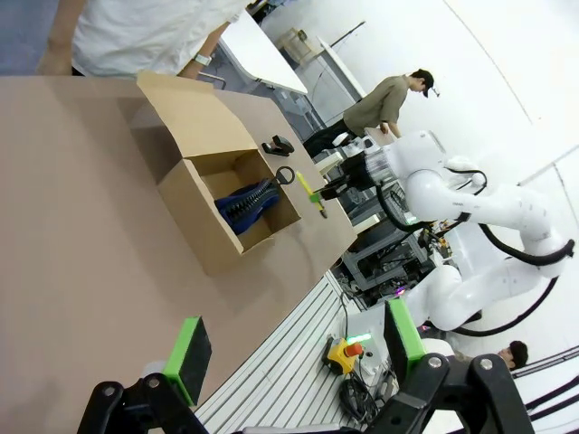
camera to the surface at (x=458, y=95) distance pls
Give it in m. Approx. 3.453m
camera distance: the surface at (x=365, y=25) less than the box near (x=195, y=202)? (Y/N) N
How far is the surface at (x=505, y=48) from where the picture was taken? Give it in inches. Approx. 117.5in
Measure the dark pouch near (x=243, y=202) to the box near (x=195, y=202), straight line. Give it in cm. Approx. 8.1cm
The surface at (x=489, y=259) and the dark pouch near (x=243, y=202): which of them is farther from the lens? The surface at (x=489, y=259)
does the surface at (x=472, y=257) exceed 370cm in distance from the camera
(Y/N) N
